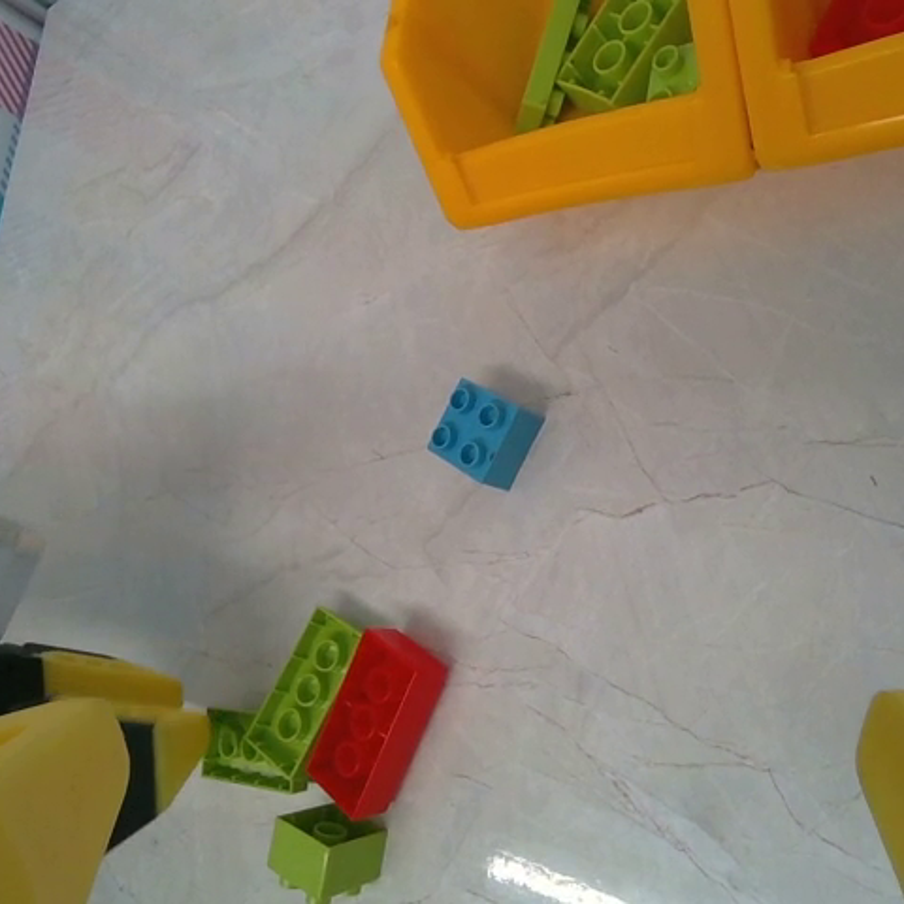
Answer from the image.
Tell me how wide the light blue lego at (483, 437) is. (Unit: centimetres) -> 3.6 cm
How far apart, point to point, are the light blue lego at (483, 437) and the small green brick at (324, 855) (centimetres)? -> 16.4 cm
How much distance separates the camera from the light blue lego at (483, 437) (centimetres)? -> 27.9 cm
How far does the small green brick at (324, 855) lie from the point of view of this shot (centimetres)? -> 26.8 cm
